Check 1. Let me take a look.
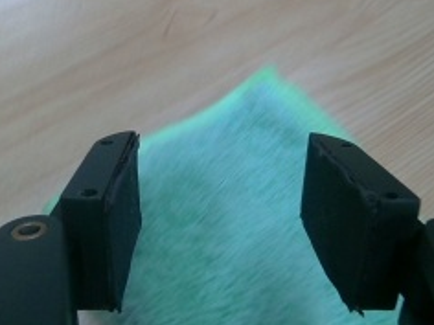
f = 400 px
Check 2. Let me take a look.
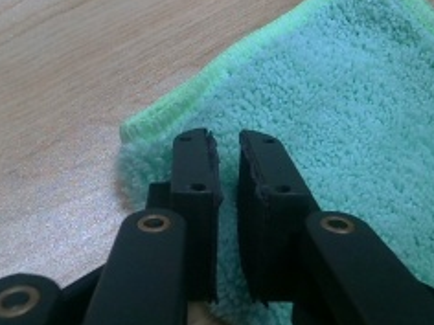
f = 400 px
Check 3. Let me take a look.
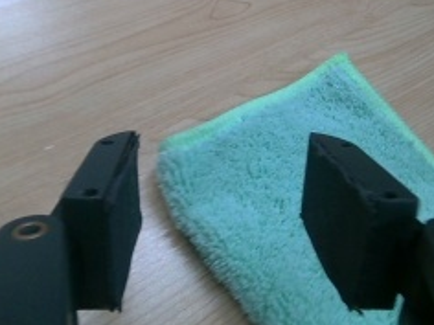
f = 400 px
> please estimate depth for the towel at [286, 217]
about 162 millimeters
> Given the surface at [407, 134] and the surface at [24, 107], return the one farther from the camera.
the surface at [407, 134]
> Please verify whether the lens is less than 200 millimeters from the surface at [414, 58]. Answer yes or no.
no
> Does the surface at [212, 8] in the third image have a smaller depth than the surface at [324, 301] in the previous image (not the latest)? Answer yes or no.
no
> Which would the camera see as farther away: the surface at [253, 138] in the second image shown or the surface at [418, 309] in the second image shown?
the surface at [253, 138] in the second image shown
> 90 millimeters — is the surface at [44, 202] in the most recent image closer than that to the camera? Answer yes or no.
no
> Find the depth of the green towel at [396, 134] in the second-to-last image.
about 123 millimeters
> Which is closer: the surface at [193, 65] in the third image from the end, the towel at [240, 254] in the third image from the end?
the towel at [240, 254] in the third image from the end
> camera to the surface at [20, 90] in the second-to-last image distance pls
about 112 millimeters
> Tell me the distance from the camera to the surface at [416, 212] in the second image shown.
about 110 millimeters
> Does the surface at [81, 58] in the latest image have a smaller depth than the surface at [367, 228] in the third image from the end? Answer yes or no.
no
